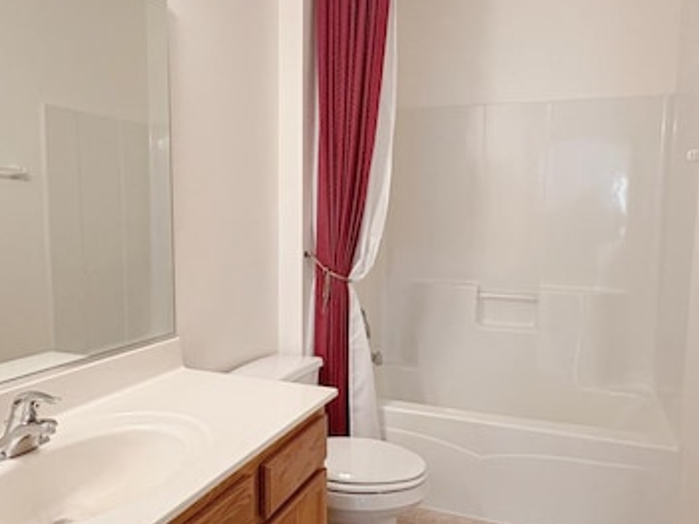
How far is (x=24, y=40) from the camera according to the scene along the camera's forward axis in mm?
1130

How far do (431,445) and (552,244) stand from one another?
1189 millimetres

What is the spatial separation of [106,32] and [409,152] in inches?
72.8

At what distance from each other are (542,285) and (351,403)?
47.5 inches

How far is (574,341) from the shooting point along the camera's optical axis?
260cm

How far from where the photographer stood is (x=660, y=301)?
2.39m

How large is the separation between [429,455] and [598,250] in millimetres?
1295

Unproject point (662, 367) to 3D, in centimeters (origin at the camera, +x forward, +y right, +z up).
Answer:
(230, 141, -48)

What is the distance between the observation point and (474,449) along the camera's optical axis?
6.91 ft

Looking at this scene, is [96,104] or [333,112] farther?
[333,112]

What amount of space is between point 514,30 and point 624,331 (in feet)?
5.21

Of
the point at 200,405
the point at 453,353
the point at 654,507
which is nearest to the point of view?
the point at 200,405

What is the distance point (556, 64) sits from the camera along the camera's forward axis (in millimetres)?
2553

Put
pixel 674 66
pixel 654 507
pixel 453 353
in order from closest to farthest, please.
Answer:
pixel 654 507, pixel 674 66, pixel 453 353

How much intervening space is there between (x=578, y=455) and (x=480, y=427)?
0.37 metres

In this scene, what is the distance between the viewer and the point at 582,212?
2.56 m

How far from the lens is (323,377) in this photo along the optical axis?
2.11m

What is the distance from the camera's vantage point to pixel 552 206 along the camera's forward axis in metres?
2.62

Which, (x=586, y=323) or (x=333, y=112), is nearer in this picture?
(x=333, y=112)

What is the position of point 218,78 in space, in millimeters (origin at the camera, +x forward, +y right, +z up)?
(1701, -415, 583)

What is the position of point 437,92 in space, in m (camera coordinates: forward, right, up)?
(2.81, 0.48, 0.91)

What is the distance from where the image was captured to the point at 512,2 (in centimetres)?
260
